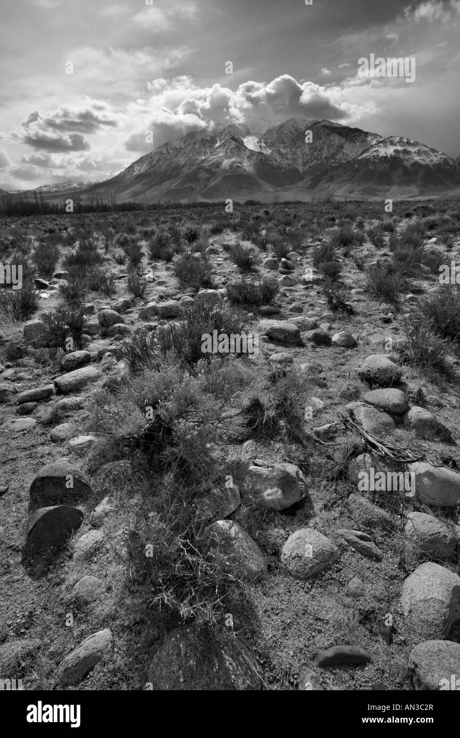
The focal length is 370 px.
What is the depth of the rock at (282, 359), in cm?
449.2
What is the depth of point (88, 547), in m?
2.24
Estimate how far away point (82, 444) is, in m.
3.04
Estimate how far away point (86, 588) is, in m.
2.00
